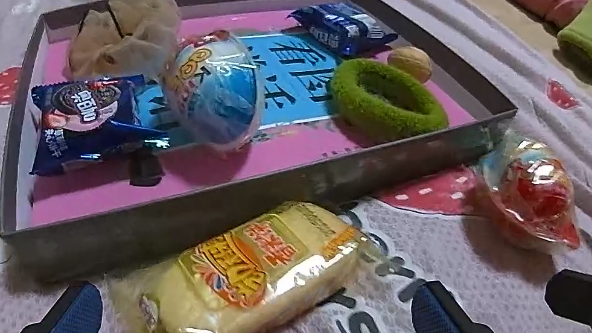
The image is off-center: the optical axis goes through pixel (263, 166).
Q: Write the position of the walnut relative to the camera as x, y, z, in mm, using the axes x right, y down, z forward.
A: (107, -82, 243)
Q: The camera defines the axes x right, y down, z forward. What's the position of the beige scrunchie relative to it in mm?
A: (-89, -97, 222)
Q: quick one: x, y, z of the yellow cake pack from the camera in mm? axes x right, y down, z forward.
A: (-4, 34, 124)
